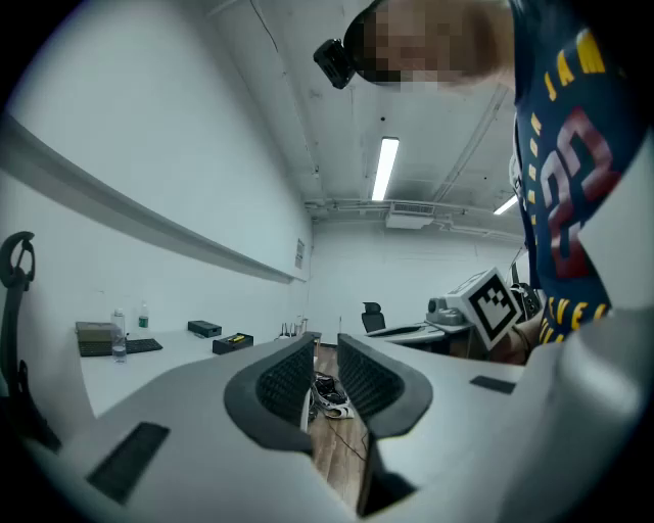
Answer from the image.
distance camera to pixel (325, 182) (centimetres): 269
extra depth of pixel (301, 291) over pixel (251, 159) (centimetres): 188
line length pixel (268, 204) to pixel (301, 291) (centimetres): 201
pixel (441, 156)/pixel (358, 246) closer to camera: pixel (441, 156)
